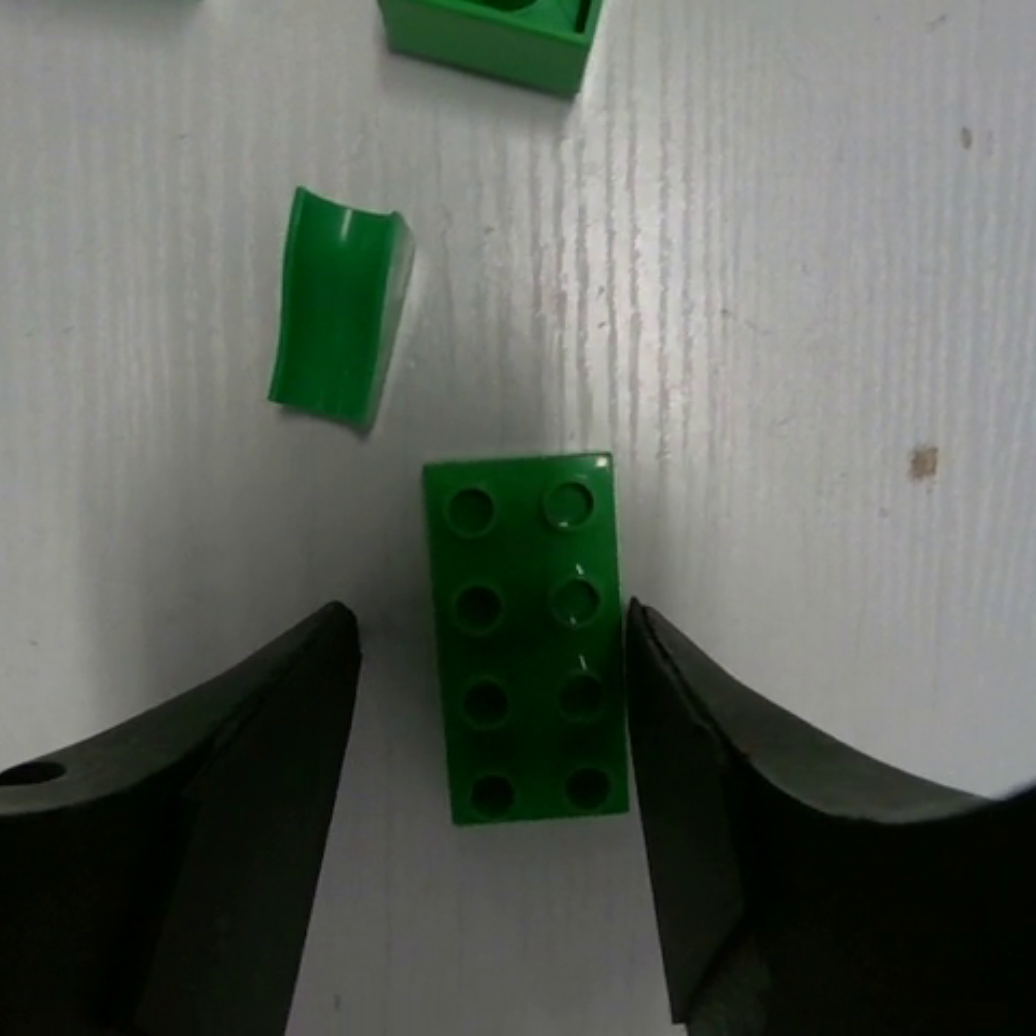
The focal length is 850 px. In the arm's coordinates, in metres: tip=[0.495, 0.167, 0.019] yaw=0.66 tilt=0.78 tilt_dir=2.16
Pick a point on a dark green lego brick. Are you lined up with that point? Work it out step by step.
Dark green lego brick: at (521, 529)
Going straight down, the gripper lands at: (489, 624)
Offset right in the image ~ 0.006 m
Offset up in the image ~ 0.017 m
Image right, in the arm's axes = (cos(yaw), sin(yaw)) = (cos(0.66), sin(0.66)) = (0.790, 0.613)
Image up, in the arm's axes = (-sin(yaw), cos(yaw)) = (-0.613, 0.790)
Move = offset right * image right + offset up * image up = 0.006 * (0.790, 0.613) + 0.017 * (-0.613, 0.790) = (-0.006, 0.017) m
New position = tip + move = (0.495, 0.167) + (-0.006, 0.017) = (0.489, 0.184) m
Length of the move = sqrt((-0.006)**2 + 0.017**2) = 0.018 m
Lined up (within 0.02 m)? 0.018 < 0.02, so yes
